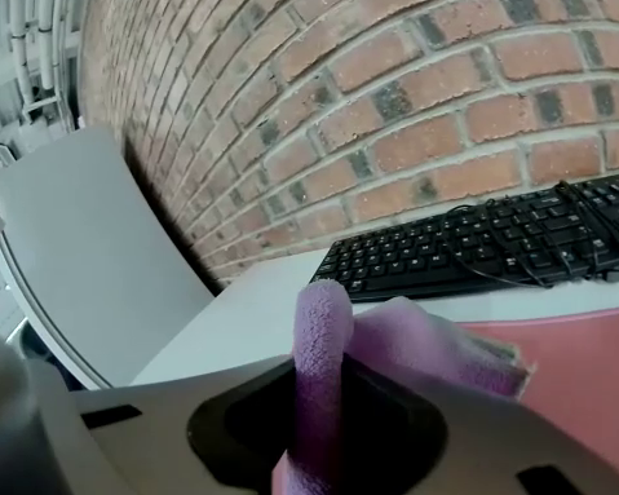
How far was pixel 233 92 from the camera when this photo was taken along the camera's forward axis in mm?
286

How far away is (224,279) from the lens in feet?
2.49

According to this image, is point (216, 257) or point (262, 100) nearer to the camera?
point (262, 100)

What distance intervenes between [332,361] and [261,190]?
1.176ft

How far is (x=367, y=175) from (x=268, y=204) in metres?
0.21

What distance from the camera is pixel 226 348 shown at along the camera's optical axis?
0.772ft

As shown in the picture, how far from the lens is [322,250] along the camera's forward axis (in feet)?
1.21

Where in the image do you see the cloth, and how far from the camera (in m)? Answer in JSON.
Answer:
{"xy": [321, 348], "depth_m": 0.085}

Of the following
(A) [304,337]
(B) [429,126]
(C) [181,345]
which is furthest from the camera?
(C) [181,345]

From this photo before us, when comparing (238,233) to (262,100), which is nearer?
(262,100)

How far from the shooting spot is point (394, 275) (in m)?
0.17

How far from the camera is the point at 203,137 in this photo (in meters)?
0.38

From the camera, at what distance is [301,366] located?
8.3 centimetres

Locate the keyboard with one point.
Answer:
(517, 237)

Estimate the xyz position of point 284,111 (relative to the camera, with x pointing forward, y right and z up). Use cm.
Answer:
(26.7, -3.9, 20.6)

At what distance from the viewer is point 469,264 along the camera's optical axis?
0.13m

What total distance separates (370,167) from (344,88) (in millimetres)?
109

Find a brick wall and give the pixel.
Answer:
[452, 63]

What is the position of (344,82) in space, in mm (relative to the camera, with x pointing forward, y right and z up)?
(205, 40, 210)

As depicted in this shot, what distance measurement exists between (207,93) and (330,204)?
33.1 centimetres
